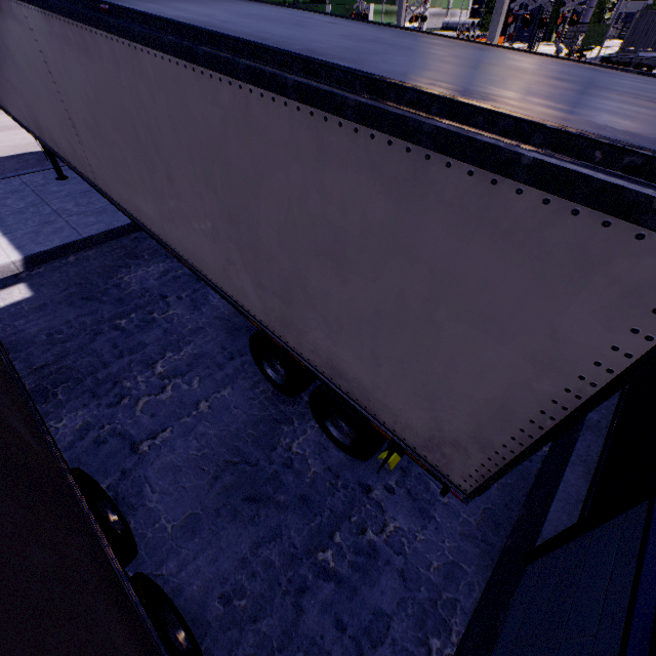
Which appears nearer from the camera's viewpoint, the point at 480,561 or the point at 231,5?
the point at 480,561

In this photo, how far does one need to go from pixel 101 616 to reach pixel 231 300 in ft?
10.7

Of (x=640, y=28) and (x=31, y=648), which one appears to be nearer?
(x=31, y=648)

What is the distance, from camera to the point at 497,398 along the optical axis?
215 centimetres

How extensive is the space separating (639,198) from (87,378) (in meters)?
6.22

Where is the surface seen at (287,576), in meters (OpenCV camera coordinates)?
(-0.43, 2.63, 3.46)

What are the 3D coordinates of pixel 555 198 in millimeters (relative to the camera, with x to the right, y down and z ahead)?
(968, -553, 1398)

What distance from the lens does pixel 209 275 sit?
14.8 feet

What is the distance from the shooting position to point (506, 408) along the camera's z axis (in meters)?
2.13

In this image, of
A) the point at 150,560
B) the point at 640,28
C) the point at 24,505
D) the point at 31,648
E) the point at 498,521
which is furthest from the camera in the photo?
the point at 640,28

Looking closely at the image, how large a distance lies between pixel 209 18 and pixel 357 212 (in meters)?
2.50

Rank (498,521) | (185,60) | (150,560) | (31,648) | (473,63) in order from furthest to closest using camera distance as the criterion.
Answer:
(498,521)
(150,560)
(185,60)
(473,63)
(31,648)

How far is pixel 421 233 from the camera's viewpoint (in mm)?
1924

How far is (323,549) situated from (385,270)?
10.6 ft

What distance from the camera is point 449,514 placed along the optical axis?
3.99 m

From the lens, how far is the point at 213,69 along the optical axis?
95.3 inches

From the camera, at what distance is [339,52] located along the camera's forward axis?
224 cm

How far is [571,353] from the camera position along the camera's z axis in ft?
5.49

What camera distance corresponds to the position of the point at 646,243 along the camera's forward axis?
1.27 metres

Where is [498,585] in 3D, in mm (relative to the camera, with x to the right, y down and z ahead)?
(1505, 2273, 2893)

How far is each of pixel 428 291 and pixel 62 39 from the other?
544 cm

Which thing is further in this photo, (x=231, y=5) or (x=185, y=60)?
(x=231, y=5)

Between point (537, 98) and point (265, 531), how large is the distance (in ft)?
14.6
